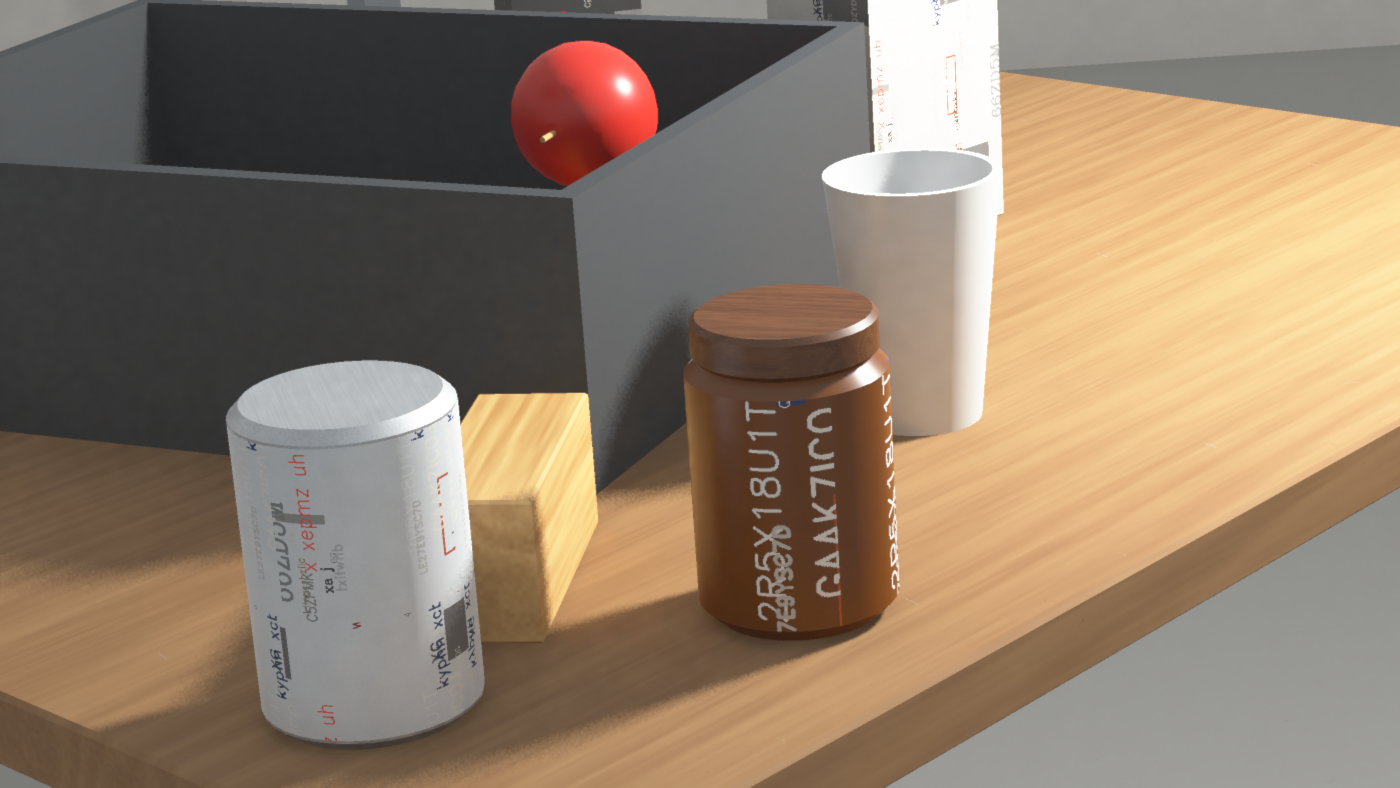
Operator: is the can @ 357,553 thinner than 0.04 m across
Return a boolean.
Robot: false
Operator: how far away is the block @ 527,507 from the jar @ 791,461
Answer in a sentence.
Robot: A string stretched from the jar @ 791,461 to the block @ 527,507 would measure 0.093 m.
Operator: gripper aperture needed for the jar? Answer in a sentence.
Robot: Measured across, the jar comes to 0.069 m.
